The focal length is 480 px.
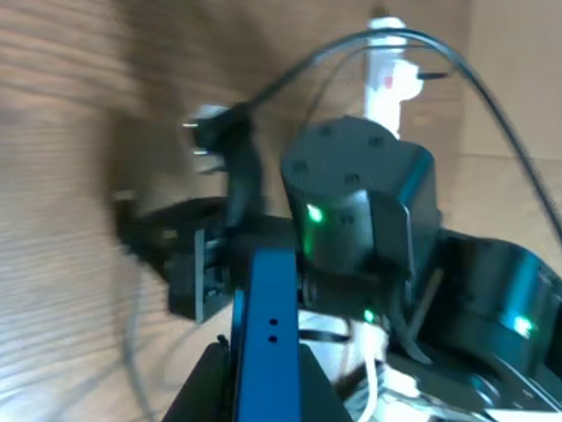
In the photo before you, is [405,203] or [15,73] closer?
[405,203]

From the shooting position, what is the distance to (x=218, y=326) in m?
0.480

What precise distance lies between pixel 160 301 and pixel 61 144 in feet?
0.528

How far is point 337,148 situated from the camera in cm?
22.6

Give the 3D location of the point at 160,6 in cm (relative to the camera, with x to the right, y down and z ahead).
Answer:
(-9.5, -16.1, 37.2)

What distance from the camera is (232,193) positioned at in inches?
12.09

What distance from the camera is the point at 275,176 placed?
0.523 meters

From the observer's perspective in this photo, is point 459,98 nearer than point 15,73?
No

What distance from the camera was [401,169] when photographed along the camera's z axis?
0.206m

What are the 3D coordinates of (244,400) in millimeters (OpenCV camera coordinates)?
(-5, 28, 71)

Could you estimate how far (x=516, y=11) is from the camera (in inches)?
36.32

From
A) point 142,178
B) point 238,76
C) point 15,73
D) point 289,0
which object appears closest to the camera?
point 15,73

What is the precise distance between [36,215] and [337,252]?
8.23 inches

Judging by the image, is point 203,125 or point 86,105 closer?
point 203,125

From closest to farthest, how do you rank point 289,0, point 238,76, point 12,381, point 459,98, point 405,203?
point 405,203 → point 12,381 → point 238,76 → point 289,0 → point 459,98

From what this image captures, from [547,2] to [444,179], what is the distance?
1.217 ft

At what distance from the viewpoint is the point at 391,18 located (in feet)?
2.211

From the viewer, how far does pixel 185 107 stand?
1.336 ft

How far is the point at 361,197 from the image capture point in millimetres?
206

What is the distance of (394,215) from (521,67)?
2.879 ft

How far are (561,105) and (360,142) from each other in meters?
0.839

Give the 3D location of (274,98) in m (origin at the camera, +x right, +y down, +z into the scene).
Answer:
(-0.007, -0.118, 0.502)

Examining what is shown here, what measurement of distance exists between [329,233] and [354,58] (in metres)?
0.464
